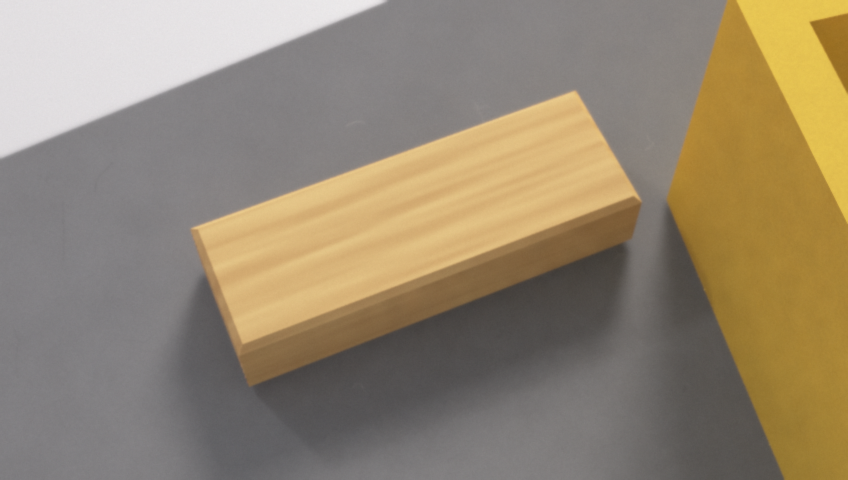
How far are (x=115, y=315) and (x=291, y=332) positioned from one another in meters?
0.048

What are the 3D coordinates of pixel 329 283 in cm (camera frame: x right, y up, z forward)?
(-2.0, -0.9, 27.0)

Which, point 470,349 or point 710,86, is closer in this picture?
point 710,86

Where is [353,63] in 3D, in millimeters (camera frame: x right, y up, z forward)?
(-18, 44, 322)

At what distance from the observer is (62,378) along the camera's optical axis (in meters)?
0.280

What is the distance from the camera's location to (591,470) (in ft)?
0.884

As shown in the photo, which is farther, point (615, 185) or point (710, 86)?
point (615, 185)

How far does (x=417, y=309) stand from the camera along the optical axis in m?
0.280

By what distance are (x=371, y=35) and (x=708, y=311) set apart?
4.32 inches

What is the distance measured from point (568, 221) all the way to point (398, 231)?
37mm

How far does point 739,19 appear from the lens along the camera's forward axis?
236mm

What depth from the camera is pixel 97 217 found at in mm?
300

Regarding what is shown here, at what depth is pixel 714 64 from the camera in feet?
0.829

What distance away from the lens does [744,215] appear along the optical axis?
0.839 feet

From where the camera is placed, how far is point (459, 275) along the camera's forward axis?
0.899ft

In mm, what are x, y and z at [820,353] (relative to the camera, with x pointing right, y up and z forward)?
(73, -21, 235)

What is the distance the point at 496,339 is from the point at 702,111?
67 mm

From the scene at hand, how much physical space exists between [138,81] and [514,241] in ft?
2.832

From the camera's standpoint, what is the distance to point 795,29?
23.2 centimetres

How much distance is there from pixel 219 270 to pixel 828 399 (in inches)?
4.92
